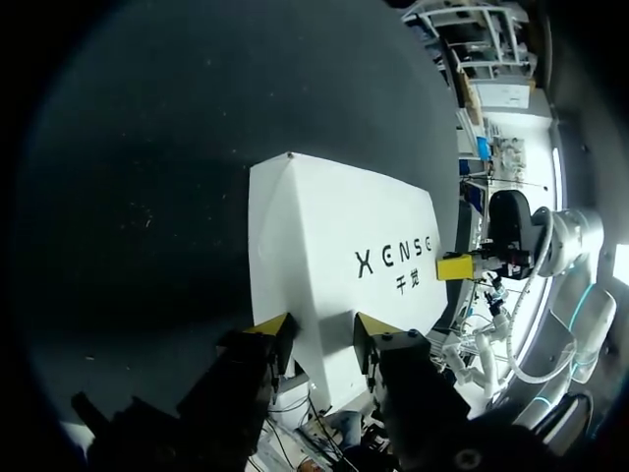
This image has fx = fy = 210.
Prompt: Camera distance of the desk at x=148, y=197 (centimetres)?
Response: Roughly 8.0 cm

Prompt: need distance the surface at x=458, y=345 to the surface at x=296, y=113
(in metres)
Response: Roughly 2.034 m

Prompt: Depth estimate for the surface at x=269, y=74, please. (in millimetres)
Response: Roughly 112 mm

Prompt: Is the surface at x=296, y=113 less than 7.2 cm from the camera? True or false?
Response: False

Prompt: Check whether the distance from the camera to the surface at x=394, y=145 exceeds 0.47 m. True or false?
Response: False

